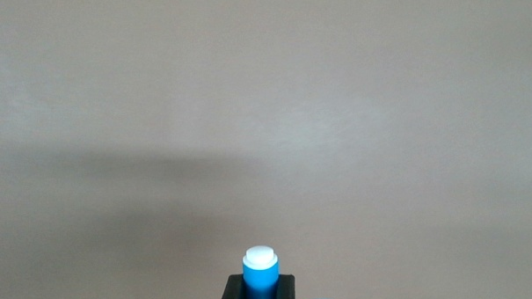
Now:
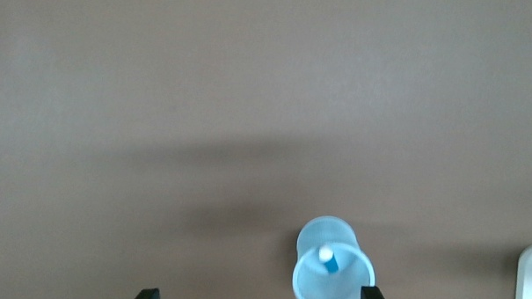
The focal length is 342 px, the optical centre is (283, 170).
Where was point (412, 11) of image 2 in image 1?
[430, 100]
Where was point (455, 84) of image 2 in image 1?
[461, 176]
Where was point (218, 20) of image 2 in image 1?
[234, 74]
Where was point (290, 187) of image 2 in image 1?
[286, 263]
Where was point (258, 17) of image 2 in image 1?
[278, 78]
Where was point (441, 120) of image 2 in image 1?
[445, 209]
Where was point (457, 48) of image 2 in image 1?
[466, 142]
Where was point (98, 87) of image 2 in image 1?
[76, 123]
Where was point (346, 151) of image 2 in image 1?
[350, 230]
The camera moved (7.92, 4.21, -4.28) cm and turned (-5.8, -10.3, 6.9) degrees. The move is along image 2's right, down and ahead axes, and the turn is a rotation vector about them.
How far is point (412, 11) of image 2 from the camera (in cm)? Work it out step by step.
In image 1: (430, 100)
Lens distortion: small
With the camera's turn undone = (430, 100) rotated by (5.8, 10.3, -6.9) degrees = (502, 30)
Disparity in x = 502 - 412 = 90 px
Pixels from centre = 502 - 283 = 219 px
Depth = (focal length * move right - pixels from centre * move ahead) / disparity = (342 * 7.92 - 219 * (-4.28)) / 90 = (2708.64 - (-937.32)) / 90 = 3645.96 / 90 = 40.5 cm
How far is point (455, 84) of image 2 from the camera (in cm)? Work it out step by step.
In image 1: (461, 176)
Lens distortion: small
With the camera's turn undone = (461, 176) rotated by (5.8, 10.3, -6.9) degrees = (547, 112)
Disparity in x = 547 - 455 = 92 px
Pixels from centre = 547 - 283 = 264 px
Depth = (focal length * move right - pixels from centre * move ahead) / disparity = (342 * 7.92 - 264 * (-4.28)) / 92 = (2708.64 - (-1129.92)) / 92 = 3838.56 / 92 = 41.7 cm
